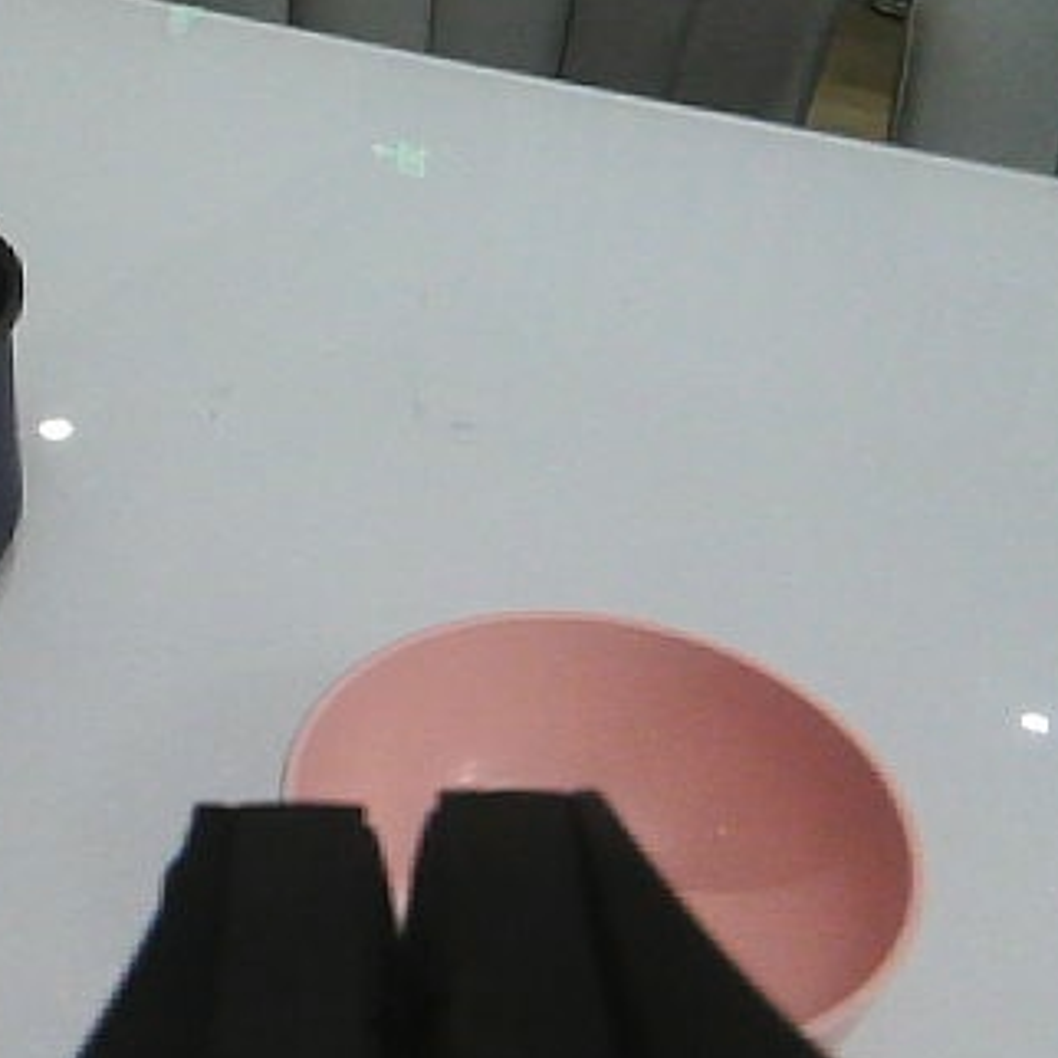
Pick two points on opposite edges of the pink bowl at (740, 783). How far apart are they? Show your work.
True size ≈ 13.2 cm
Opposite edges: (326, 696), (918, 892)
Size in the image = √((918 − 326)² + (892 − 696)²) = 624 px
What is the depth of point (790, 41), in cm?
124.3
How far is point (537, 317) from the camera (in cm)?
67.8
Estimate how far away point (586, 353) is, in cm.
65.4
